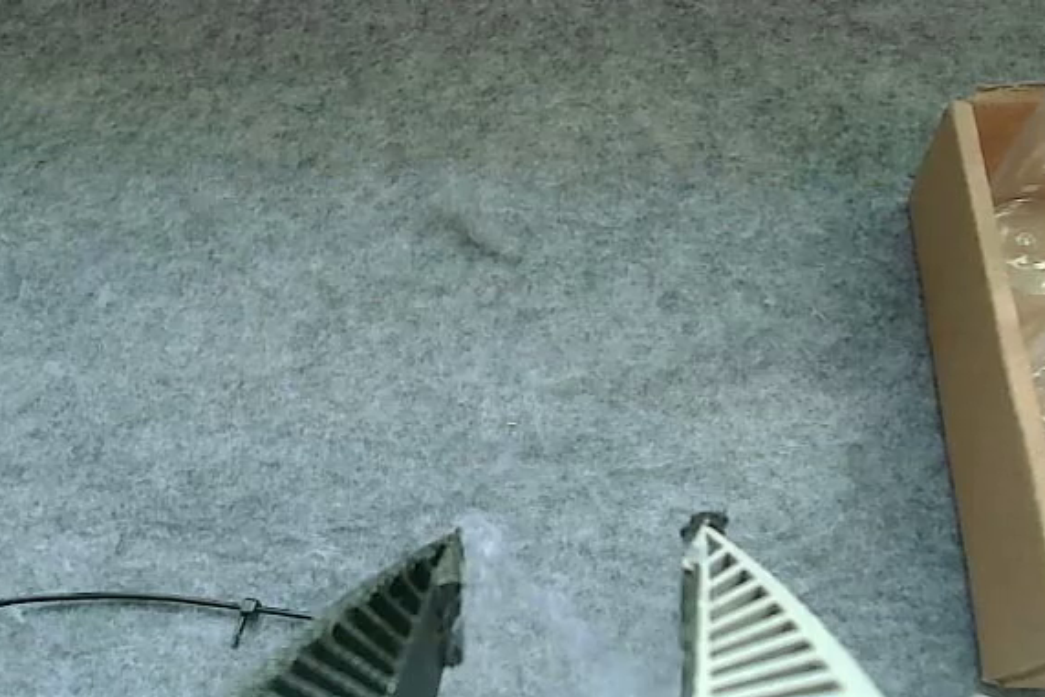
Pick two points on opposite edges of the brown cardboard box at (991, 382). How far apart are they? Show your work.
Actual size ≈ 15.3 cm
Opposite edges: (971, 98), (1013, 684)
Apparent size = √((1013 − 971)² + (684 − 98)²) = 588 px
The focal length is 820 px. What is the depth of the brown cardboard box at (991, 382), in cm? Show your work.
Distance from the camera = focal length × actual size / apparent size = 820 × 15.3 / 588 = 21.3 cm
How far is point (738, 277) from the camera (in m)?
0.256
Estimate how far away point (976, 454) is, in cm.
20.6
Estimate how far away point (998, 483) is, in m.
0.194
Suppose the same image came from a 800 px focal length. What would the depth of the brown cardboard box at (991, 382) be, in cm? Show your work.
Distance from the camera = focal length × actual size / apparent size = 800 × 15.3 / 588 = 20.8 cm
